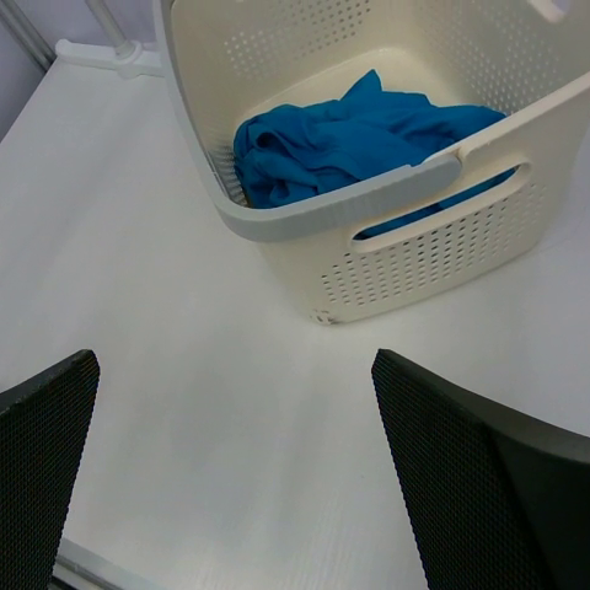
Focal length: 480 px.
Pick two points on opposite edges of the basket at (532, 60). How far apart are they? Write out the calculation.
Real span ≈ 24.9 cm
Opposite edges: (196, 162), (573, 162)
Span in pixels = 573 - 196 = 377 px
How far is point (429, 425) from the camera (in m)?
0.107
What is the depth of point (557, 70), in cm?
33.1
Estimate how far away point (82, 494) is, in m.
0.457
